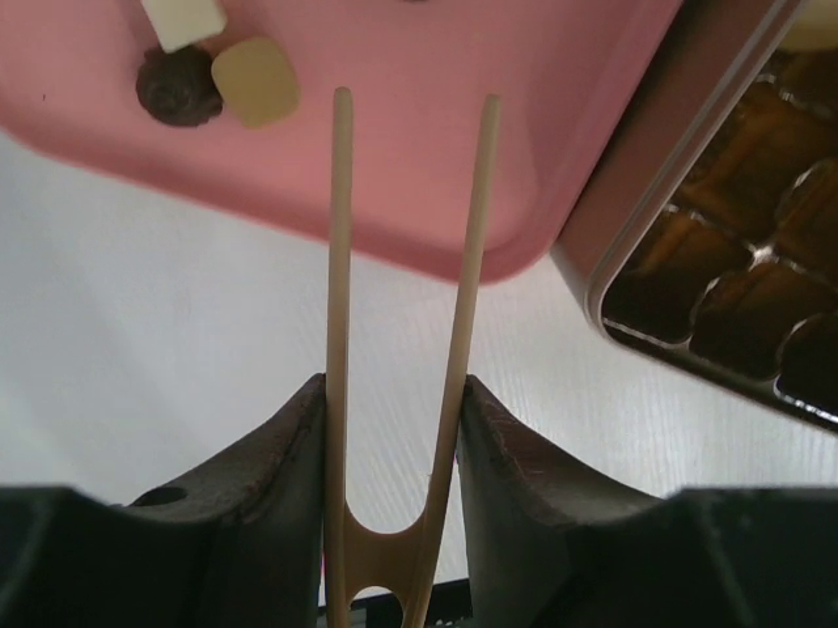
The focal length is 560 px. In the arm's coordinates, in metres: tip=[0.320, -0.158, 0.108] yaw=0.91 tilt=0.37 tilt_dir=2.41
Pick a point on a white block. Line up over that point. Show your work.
White block: pixel (176, 25)
Going straight down, the gripper lands at: (390, 254)
Error right in the image ≈ -0.067 m
Error up in the image ≈ 0.083 m
Image right, in the arm's axes = (cos(yaw), sin(yaw)) = (cos(0.91), sin(0.91)) = (0.614, 0.790)
Image up, in the arm's axes = (-sin(yaw), cos(yaw)) = (-0.790, 0.614)
Move = error right × image right + error up × image up = -0.067 × (0.614, 0.790) + 0.083 × (-0.790, 0.614) = (-0.107, -0.002) m
Target = tip + move = (0.320, -0.158) + (-0.107, -0.002) = (0.213, -0.160) m
Distance to move = √((-0.107)² + (-0.002)²) = 0.107 m
Lined up before the move (within 0.02 m)? 0.107 ≥ 0.02, so no
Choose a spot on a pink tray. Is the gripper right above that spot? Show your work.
Pink tray: pixel (45, 52)
Going straight down, the gripper lands at: (390, 254)
Error right in the image ≈ -0.119 m
Error up in the image ≈ 0.075 m
Image right, in the arm's axes = (cos(yaw), sin(yaw)) = (cos(0.91), sin(0.91)) = (0.614, 0.790)
Image up, in the arm's axes = (-sin(yaw), cos(yaw)) = (-0.790, 0.614)
Move = error right × image right + error up × image up = -0.119 × (0.614, 0.790) + 0.075 × (-0.790, 0.614) = (-0.132, -0.048) m
Target = tip + move = (0.320, -0.158) + (-0.132, -0.048) = (0.188, -0.206) m
Distance to move = √((-0.132)² + (-0.048)²) = 0.140 m
Lined up (within 0.02 m)? 0.140 ≥ 0.02, so no
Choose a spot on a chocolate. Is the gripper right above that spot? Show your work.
Chocolate: pixel (176, 88)
Going straight down, the gripper lands at: (390, 254)
Error right in the image ≈ -0.070 m
Error up in the image ≈ 0.064 m
Image right, in the arm's axes = (cos(yaw), sin(yaw)) = (cos(0.91), sin(0.91)) = (0.614, 0.790)
Image up, in the arm's axes = (-sin(yaw), cos(yaw)) = (-0.790, 0.614)
Move = error right × image right + error up × image up = -0.070 × (0.614, 0.790) + 0.064 × (-0.790, 0.614) = (-0.094, -0.016) m
Target = tip + move = (0.320, -0.158) + (-0.094, -0.016) = (0.226, -0.174) m
Distance to move = √((-0.094)² + (-0.016)²) = 0.095 m
Lined up (within 0.02 m)? 0.095 ≥ 0.02, so no
